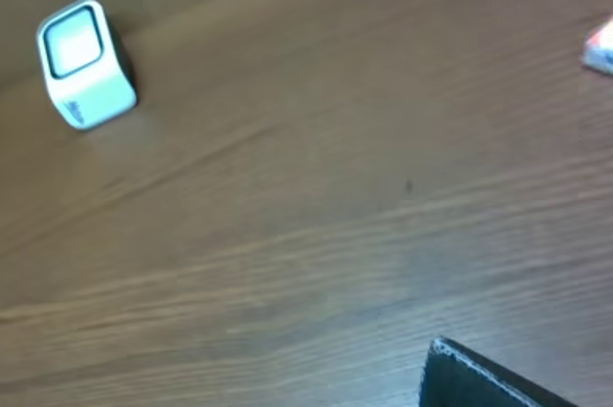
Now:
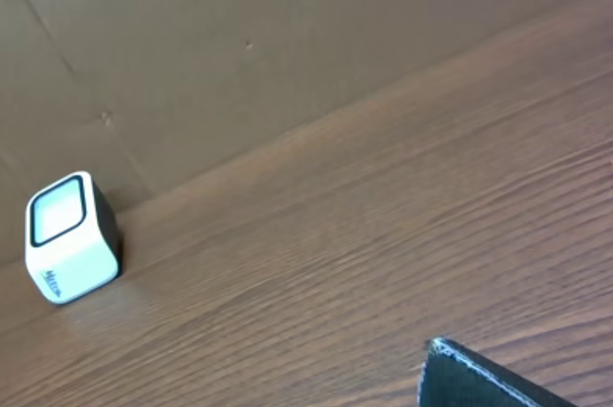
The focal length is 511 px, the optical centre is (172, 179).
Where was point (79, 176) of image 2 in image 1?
[89, 6]
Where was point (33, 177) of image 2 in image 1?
[34, 0]
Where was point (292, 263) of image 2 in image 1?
[301, 107]
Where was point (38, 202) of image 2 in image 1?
[51, 32]
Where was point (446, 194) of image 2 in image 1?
[440, 53]
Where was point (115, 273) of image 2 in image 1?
[133, 102]
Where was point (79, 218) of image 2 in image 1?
[97, 53]
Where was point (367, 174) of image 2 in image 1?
[372, 23]
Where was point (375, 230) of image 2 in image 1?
[376, 82]
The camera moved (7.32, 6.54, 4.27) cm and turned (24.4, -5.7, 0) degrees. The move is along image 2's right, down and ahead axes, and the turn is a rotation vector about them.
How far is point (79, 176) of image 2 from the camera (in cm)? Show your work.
Same point in image 1: (89, 6)
Lens distortion: small
Corrected for the turn = (89, 6) rotated by (-24.4, 5.7, 0) degrees = (144, 231)
Parallax in x = 144 - 79 = 65 px
Pixels from centre = 144 - 172 = -28 px
Depth = (focal length * move right - pixels from centre * move ahead) / parallax = (511 * 7.32 - (-28) * 4.27) / 65 = (3740.52 - (-119.56)) / 65 = 3860.08 / 65 = 59.4 cm
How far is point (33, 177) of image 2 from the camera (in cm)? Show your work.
Same point in image 1: (34, 0)
Lens distortion: small
Corrected for the turn = (34, 0) rotated by (-24.4, 5.7, 0) degrees = (94, 226)
Parallax in x = 94 - 33 = 61 px
Pixels from centre = 94 - 172 = -78 px
Depth = (focal length * move right - pixels from centre * move ahead) / parallax = (511 * 7.32 - (-78) * 4.27) / 61 = (3740.52 - (-333.06)) / 61 = 4073.58 / 61 = 66.8 cm
